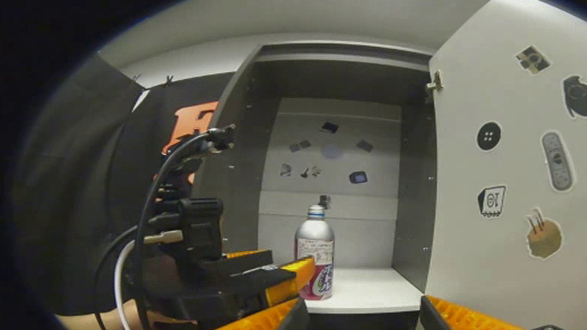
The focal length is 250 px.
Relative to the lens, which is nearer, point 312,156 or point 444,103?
point 444,103

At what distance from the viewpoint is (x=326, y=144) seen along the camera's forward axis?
705 millimetres

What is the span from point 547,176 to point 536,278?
0.339 ft

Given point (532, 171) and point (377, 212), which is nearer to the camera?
point (532, 171)

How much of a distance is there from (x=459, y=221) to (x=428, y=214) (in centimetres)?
14.7

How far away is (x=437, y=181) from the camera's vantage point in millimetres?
369

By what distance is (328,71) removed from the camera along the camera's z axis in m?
0.561

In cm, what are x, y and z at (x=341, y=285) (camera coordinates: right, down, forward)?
(9.0, 28.5, 42.5)

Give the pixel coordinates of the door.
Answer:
(576, 159)

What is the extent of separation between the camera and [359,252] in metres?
0.596

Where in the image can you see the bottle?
[319, 254]

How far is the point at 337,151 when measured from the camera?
69.5 cm

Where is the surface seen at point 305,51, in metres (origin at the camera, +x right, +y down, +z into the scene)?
(0.006, -0.314, 0.517)

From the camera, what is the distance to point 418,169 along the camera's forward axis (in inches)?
18.94

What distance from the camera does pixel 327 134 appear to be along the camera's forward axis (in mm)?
716

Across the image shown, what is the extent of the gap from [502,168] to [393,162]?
496 mm

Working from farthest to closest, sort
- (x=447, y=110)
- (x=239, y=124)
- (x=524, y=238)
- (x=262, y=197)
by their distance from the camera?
1. (x=262, y=197)
2. (x=239, y=124)
3. (x=447, y=110)
4. (x=524, y=238)

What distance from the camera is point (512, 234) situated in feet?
0.456

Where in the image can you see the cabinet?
[241,159]

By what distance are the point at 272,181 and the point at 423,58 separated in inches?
21.65
